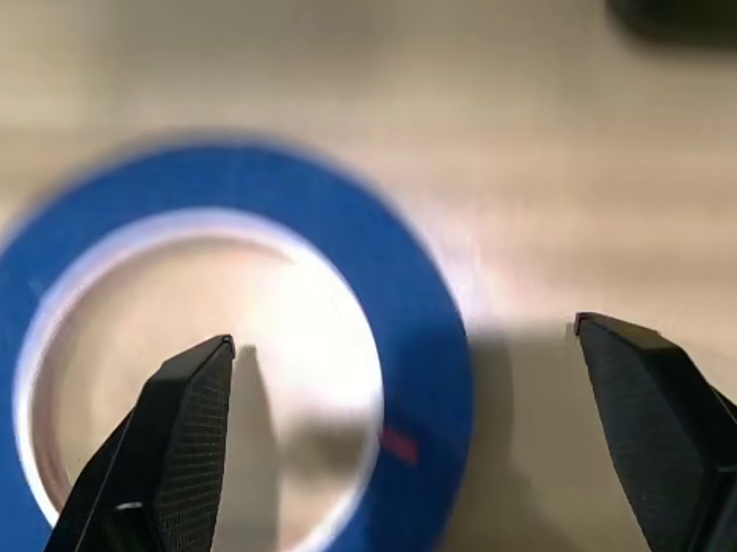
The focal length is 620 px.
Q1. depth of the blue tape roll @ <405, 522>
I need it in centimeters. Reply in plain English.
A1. Approximately 14.2 centimeters.

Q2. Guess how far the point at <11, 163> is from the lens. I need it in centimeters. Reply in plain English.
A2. Around 16.6 centimeters.

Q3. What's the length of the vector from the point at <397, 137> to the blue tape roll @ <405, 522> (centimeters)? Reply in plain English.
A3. Looks like 9.5 centimeters.

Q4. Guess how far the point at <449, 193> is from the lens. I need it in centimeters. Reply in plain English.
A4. 15.7 centimeters, roughly.

